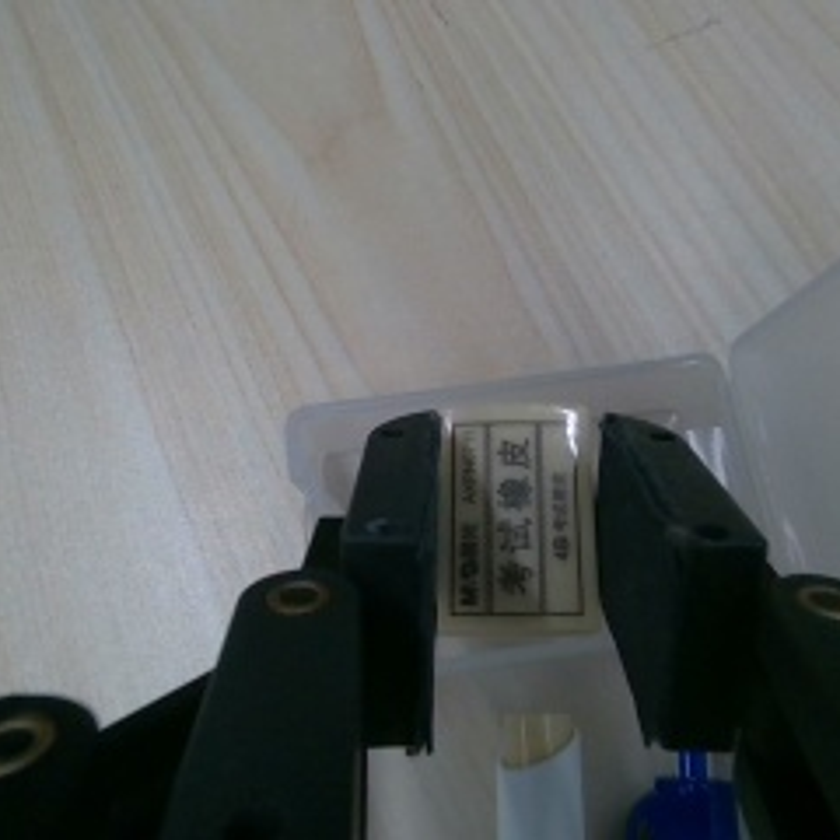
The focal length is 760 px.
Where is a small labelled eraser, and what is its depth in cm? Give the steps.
Pixel: (519, 568)
Endpoints: (519, 407), (519, 635)
Apparent size = 635 - 407 = 228 px
True size ≈ 2.8 cm
Distance from the camera = focal length · true size / apparent size = 760 · 2.8 / 228 = 9.3 cm
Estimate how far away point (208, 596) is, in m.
0.132
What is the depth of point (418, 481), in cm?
7.9
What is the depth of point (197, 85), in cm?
17.2
